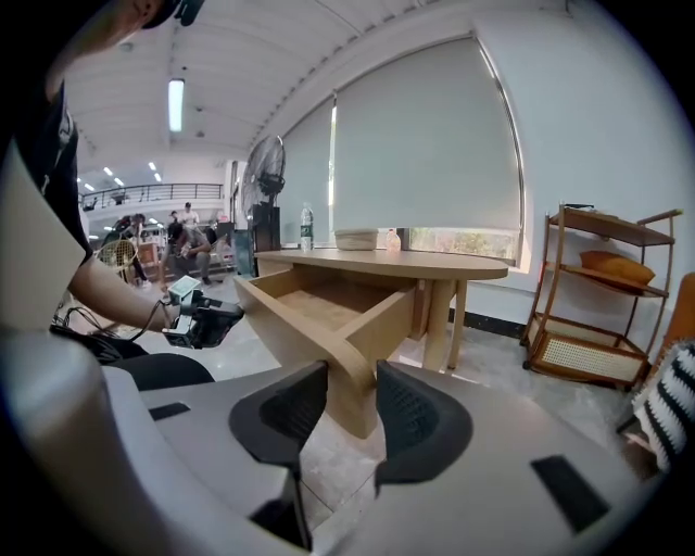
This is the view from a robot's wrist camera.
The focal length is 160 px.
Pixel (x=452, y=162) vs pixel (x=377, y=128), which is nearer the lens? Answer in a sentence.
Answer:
Pixel (x=452, y=162) sits closer.
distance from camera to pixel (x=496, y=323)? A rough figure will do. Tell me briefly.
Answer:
0.84 meters.
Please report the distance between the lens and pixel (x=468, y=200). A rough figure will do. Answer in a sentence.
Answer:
I'd say 1.01 meters.
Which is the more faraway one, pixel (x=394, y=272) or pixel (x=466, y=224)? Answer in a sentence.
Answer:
Pixel (x=466, y=224) lies farther out.
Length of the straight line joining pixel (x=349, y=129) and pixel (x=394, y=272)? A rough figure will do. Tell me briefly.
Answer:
Just about 2.22 meters.
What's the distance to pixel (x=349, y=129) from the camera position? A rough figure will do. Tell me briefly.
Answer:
Roughly 1.58 meters.
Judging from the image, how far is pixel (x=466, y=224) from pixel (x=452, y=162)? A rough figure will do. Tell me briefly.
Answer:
Best guess: 0.51 meters.
